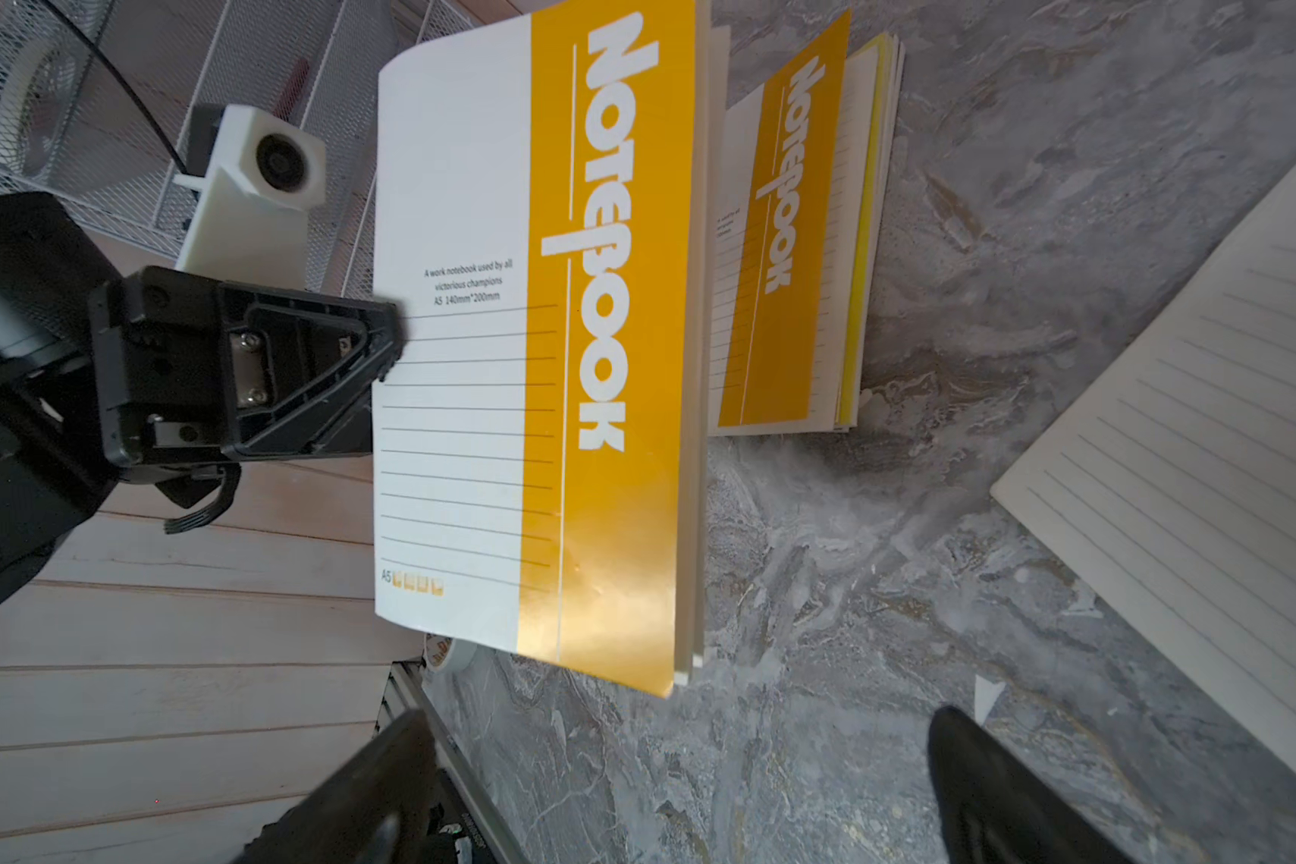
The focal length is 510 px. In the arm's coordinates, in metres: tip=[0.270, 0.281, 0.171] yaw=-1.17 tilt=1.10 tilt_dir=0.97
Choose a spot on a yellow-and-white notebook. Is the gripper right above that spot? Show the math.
Yellow-and-white notebook: at (549, 118)
Going straight down, the gripper lands at: (985, 706)
Gap right in the image ~ -0.040 m
Gap up in the image ~ 0.168 m
Image right, in the arm's axes = (cos(yaw), sin(yaw)) = (cos(-1.17), sin(-1.17)) = (0.390, -0.921)
Image up, in the arm's axes = (-sin(yaw), cos(yaw)) = (0.921, 0.390)
Move = gap right * image right + gap up * image up = -0.040 * (0.390, -0.921) + 0.168 * (0.921, 0.390) = (0.139, 0.102) m
New position = tip + move = (0.270, 0.281) + (0.139, 0.102) = (0.409, 0.383) m
Length of the move = sqrt(0.139**2 + 0.102**2) = 0.172 m
Lined up (within 0.02 m)? 0.172 >= 0.02, so no
